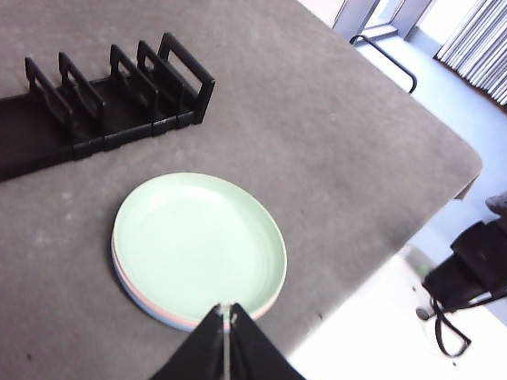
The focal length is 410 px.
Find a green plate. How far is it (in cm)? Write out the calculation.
Pixel: (196, 245)
Opposite edges: (113, 263), (280, 233)
Span in pixels = sqrt((280 - 113)**2 + (263 - 233)**2) = 170 px
True span ~ 20.9 cm
Depth = focal length * true span / span in pixels = 410 * 20.9 / 170 = 50.4 cm
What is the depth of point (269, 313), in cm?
48.5
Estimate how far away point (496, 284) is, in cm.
48.9
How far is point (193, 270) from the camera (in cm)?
47.7
